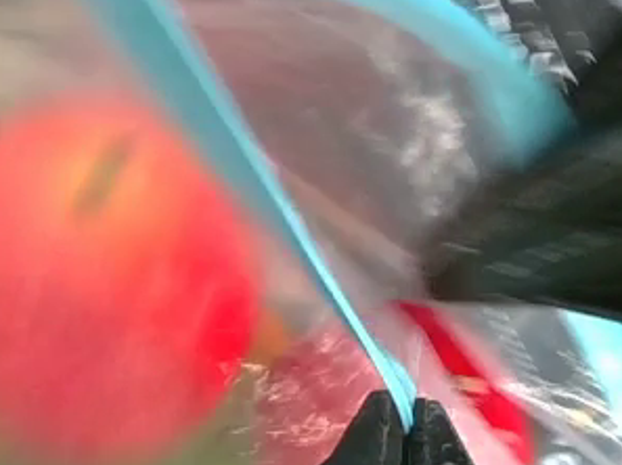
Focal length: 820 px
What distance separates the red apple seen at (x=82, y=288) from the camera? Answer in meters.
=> ~0.326 m
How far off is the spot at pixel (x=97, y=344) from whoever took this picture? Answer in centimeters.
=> ~32.4 cm
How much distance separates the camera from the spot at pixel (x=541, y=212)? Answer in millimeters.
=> ~138 mm
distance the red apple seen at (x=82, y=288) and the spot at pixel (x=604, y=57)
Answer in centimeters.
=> ~24.2 cm
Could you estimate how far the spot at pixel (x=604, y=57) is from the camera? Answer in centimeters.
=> ~13.2 cm
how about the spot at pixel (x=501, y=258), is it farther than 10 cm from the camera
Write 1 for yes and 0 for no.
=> 1
